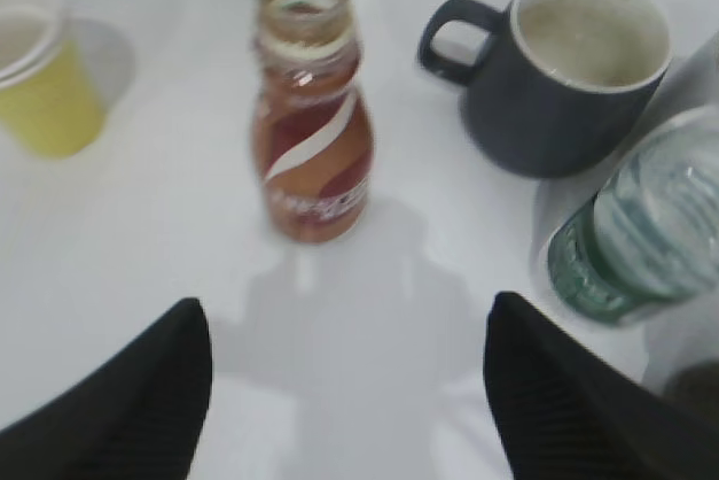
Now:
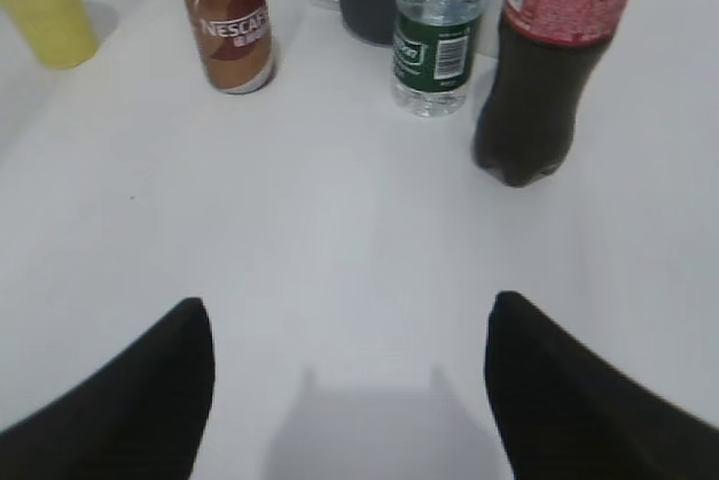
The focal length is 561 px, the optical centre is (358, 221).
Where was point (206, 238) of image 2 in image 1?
out of view
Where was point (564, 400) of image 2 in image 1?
on the gripper
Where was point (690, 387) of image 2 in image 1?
out of view
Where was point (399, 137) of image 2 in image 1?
hidden
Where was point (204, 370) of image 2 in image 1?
on the gripper
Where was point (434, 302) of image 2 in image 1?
out of view
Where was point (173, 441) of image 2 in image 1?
on the gripper
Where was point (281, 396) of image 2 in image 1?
out of view
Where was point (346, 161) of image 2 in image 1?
hidden
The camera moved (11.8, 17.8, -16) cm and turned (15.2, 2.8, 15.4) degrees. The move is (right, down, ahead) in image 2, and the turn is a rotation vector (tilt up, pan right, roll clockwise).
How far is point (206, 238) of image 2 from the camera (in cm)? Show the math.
Match in image 1: out of view, so can't triangulate
Depth ≈ 33.6 cm
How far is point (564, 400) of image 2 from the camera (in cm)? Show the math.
Match in image 1: it moves with the camera, so can't triangulate
Depth ≈ 8.3 cm
